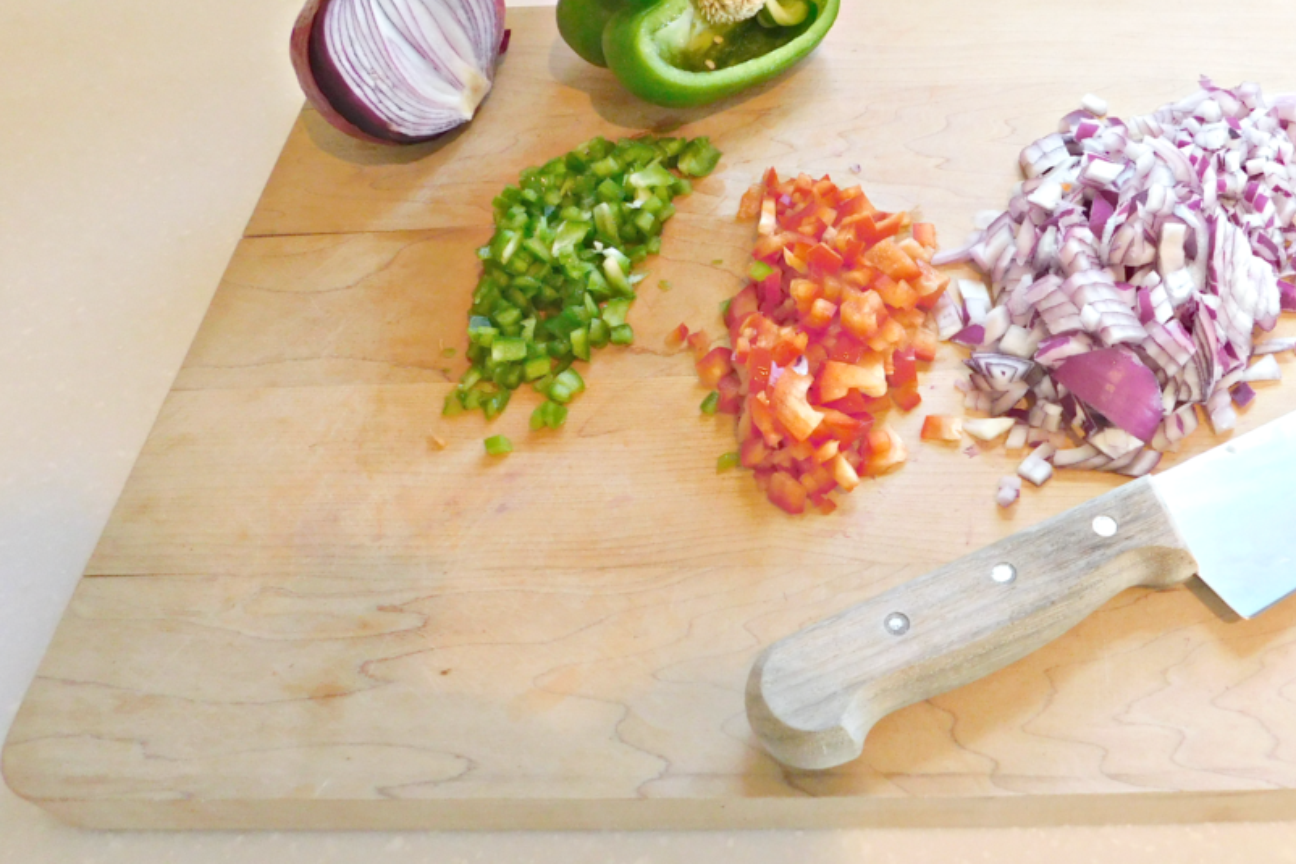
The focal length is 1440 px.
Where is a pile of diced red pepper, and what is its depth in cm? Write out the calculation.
Location: (823, 339)
Endpoints: (797, 511), (849, 186)
Span in the image = sqrt((849 - 797)^2 + (511 - 186)^2) = 329 px
Real span: about 11.2 cm
Depth = focal length * real span / span in the image = 1440 * 11.2 / 329 = 49.0 cm
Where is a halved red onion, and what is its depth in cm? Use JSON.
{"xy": [401, 34], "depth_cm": 55.0}
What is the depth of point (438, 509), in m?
0.475
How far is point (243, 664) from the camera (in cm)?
44.7
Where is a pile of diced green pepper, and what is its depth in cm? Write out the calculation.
Location: (568, 265)
Endpoints: (479, 409), (653, 138)
Span in the image = sqrt((653 - 479)^2 + (409 - 138)^2) = 322 px
Real span: about 11.5 cm
Depth = focal length * real span / span in the image = 1440 * 11.5 / 322 = 51.4 cm
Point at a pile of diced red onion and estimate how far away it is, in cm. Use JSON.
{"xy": [1143, 276], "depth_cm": 48.9}
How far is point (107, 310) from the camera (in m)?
0.583
